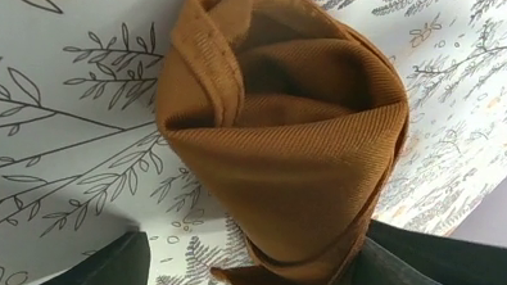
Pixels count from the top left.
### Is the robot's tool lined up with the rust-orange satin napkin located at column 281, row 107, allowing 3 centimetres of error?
no

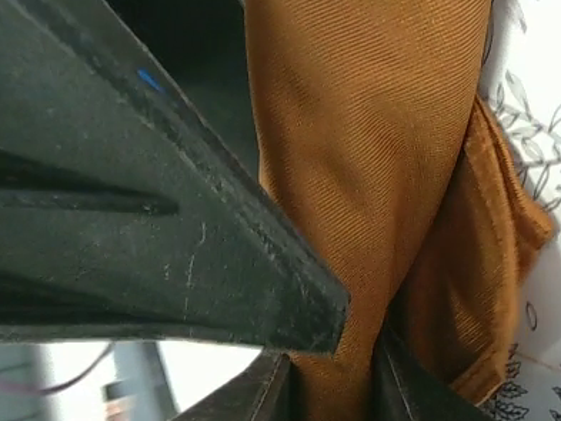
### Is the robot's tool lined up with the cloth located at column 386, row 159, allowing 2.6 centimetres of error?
no

